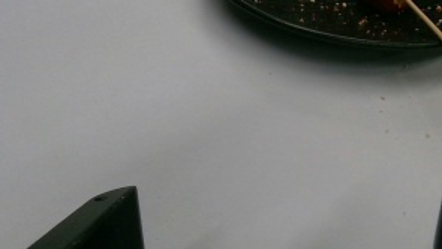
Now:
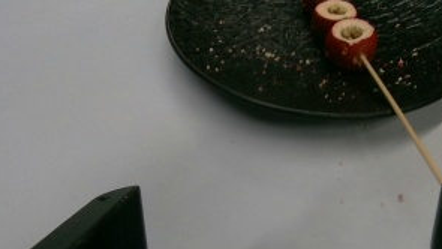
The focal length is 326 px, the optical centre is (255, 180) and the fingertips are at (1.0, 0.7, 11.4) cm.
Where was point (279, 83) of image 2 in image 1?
[318, 19]
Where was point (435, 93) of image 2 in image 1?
out of view
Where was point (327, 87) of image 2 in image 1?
[367, 25]
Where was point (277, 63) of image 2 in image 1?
[314, 4]
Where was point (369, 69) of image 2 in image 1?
[413, 8]
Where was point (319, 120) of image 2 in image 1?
[363, 52]
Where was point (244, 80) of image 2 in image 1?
[283, 13]
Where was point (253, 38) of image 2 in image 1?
out of view
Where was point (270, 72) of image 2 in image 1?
[308, 10]
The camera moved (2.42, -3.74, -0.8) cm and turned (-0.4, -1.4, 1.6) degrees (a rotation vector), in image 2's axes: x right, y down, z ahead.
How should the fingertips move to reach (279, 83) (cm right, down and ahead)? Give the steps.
Same point in image 1: (318, 19)
Lens distortion: small
Corrected for the turn = (318, 19) rotated by (0.4, 1.4, -1.6) degrees = (322, 14)
Parallax in y = 14 − 83 = -69 px
Pixels from centre = 14 − 180 = -166 px
Depth = (focal length × move down − pixels from centre × move ahead) / parallax = (326 × (-3.74) − (-166) × (-0.8)) / (-69) = (-1219.24 − 132.8) / (-69) = -1352.04 / (-69) = 19.6 cm
Right of the camera = (x − centre x) × depth / focal length = (279 − 255) × 19.6 / 326 = 1.4 cm
Down from the camera = (y − centre y) × depth / focal length = (83 − 180) × 19.6 / 326 = -5.8 cm
From the fingertips = (right, down, depth) − fingertips = (1.4, -5.8, 19.6) − (1.0, 0.7, 11.4) = (0.4, -6.5, 8.2) cm
Between the fingers? no
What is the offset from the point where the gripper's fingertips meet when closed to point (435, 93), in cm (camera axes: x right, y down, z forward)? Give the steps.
Same point in image 1: out of view, so can't triangulate
Depth ≈ 18.1 cm
Right of the camera = (x − centre x) × depth / focal length = (435 − 255) × 18.1 / 326 = 10.0 cm
Down from the camera = (y − centre y) × depth / focal length = (93 − 180) × 18.1 / 326 = -4.8 cm
From the fingertips = (right, down, depth) − fingertips = (10.0, -4.8, 18.1) − (1.0, 0.7, 11.4) = (9.0, -5.5, 6.7) cm
Between the fingers? no
